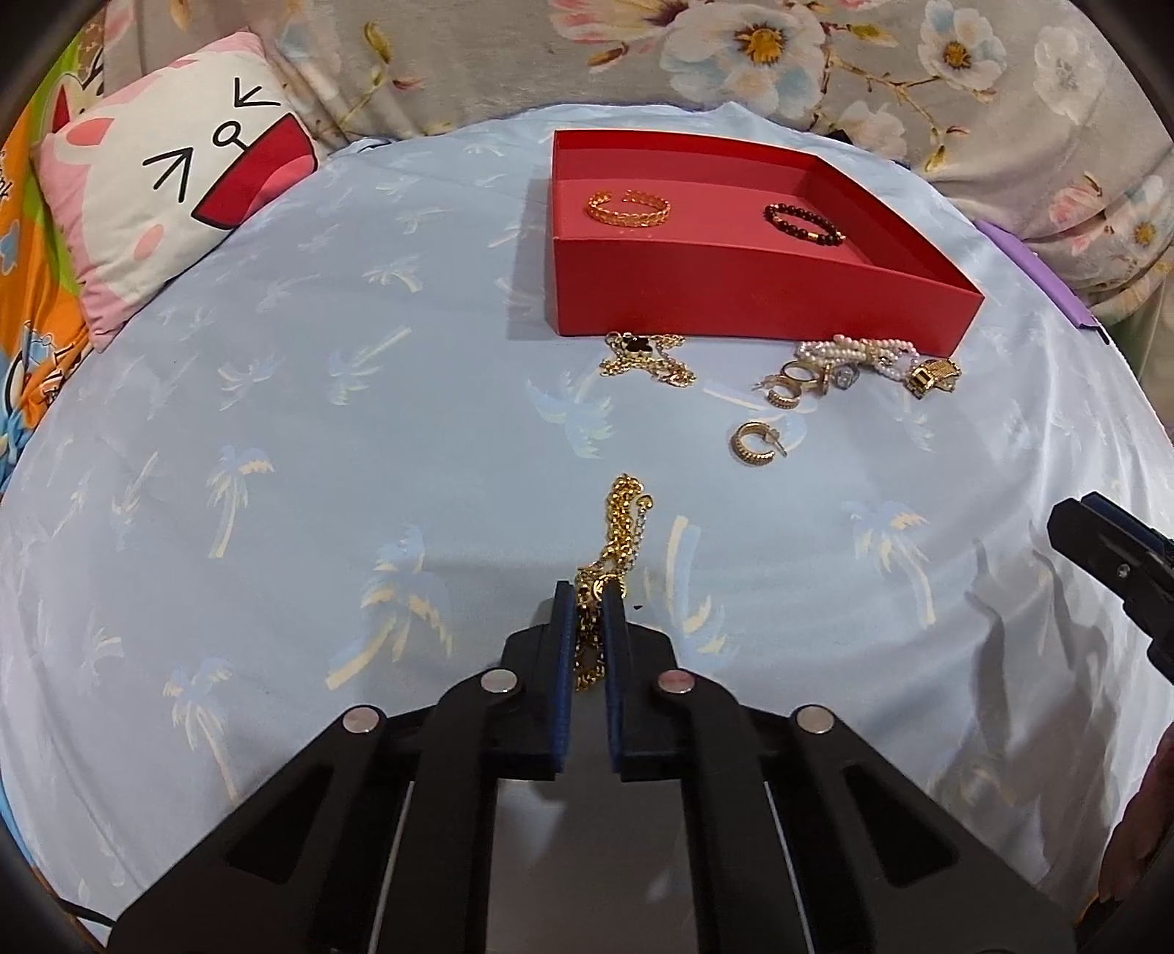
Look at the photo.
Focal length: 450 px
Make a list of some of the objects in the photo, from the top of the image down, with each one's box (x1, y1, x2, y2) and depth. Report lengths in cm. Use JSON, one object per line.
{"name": "red box", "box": [551, 130, 983, 355], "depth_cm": 16.8}
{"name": "gold bracelet", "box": [584, 189, 671, 227], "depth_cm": 26.8}
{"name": "pearl bracelet", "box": [795, 335, 920, 382], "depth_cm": 18.6}
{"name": "gold ring", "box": [730, 420, 787, 466], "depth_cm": 16.3}

